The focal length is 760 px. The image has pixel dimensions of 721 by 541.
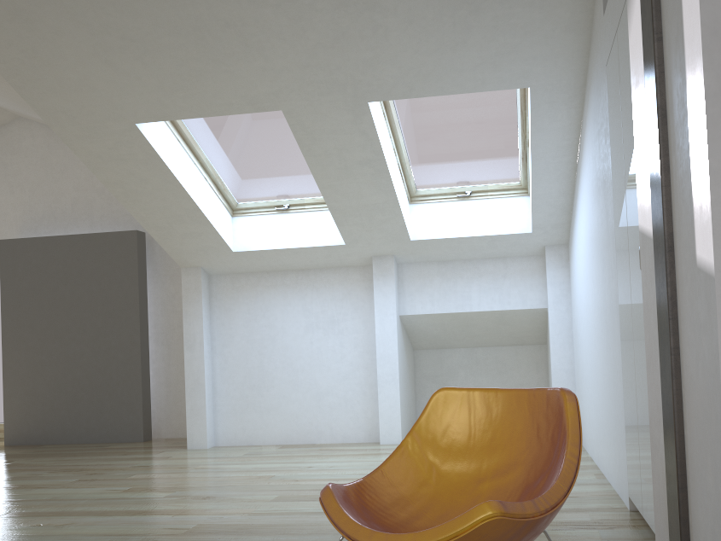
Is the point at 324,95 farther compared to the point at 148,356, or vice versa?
the point at 148,356

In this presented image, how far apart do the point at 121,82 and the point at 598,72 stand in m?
2.96

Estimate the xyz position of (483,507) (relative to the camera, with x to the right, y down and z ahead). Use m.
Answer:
(0.29, 0.56, 1.74)

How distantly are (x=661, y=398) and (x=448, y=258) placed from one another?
5239mm

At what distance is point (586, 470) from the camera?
4.84m

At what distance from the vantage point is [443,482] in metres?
2.33

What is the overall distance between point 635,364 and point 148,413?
20.1 ft

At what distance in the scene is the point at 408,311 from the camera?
7.02 meters

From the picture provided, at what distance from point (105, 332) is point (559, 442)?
6940mm

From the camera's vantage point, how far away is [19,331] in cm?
843

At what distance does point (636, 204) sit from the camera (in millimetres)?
3059

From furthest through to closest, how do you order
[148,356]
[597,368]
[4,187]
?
[4,187], [148,356], [597,368]

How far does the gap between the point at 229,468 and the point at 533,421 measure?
4.01 metres

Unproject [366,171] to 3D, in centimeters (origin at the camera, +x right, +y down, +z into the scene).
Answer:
(5, -74, 577)

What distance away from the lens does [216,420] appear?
24.0 feet

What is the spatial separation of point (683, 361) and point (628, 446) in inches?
86.6

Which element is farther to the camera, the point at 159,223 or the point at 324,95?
the point at 159,223

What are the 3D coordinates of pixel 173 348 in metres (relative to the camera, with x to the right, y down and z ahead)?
(-2.03, 0.86, 8.38)

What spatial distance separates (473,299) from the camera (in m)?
6.90

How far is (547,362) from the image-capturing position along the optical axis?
296 inches

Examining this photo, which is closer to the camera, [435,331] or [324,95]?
[324,95]

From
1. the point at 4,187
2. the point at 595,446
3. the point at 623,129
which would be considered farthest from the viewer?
the point at 4,187

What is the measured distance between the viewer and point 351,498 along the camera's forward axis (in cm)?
215
